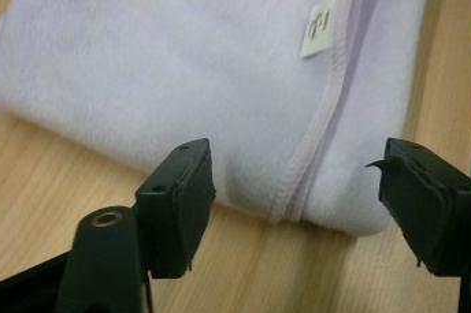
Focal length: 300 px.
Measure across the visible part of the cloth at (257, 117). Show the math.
True span: about 17.4 cm
Opposite edges: (25, 117), (405, 117)
Apparent span = 405 - 25 = 380 px
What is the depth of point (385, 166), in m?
0.092
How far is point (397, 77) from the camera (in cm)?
12.3
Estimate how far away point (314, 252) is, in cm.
13.1
